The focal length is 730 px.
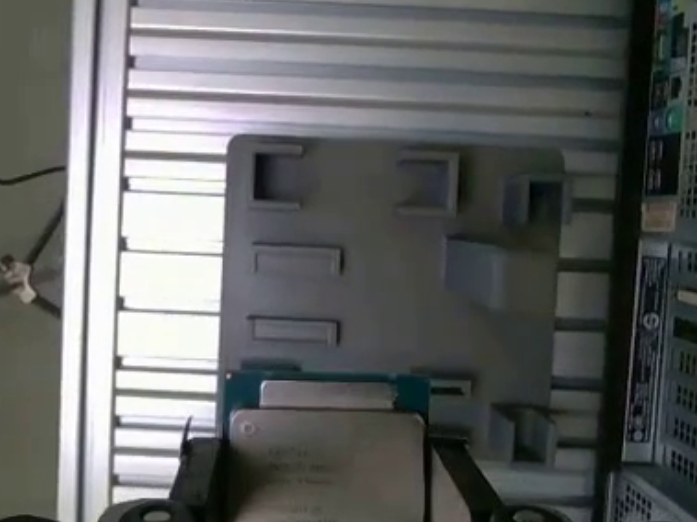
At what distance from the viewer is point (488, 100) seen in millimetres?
482

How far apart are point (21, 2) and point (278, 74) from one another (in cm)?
98.3

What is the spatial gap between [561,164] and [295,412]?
0.372 m

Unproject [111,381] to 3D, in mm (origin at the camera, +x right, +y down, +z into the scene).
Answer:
(-158, 81, 473)

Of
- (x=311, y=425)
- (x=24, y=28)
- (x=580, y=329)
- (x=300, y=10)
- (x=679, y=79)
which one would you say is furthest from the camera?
(x=24, y=28)

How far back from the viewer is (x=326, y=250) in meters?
0.464

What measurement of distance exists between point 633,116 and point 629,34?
0.052 metres

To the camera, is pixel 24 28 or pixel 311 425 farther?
pixel 24 28

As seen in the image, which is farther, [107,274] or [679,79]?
[107,274]

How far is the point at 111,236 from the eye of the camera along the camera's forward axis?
466 mm

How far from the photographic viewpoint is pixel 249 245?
46.5cm

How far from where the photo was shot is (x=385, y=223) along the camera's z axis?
1.558 ft

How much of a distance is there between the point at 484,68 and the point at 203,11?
187 mm

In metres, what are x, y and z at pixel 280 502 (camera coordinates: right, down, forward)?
(-0.015, 0.053, 0.159)

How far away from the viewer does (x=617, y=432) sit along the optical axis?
488 millimetres

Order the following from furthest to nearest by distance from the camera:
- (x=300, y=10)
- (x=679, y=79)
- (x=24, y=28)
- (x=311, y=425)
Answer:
(x=24, y=28), (x=300, y=10), (x=679, y=79), (x=311, y=425)

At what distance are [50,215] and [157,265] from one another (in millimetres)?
885

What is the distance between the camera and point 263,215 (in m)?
0.466

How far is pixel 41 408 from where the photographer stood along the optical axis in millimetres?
1275

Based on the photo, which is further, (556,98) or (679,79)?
(556,98)

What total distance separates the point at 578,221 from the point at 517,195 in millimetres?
63

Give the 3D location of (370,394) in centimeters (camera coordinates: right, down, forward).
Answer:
(0.5, 3.0, 16.4)

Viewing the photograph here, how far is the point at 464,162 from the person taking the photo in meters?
0.478
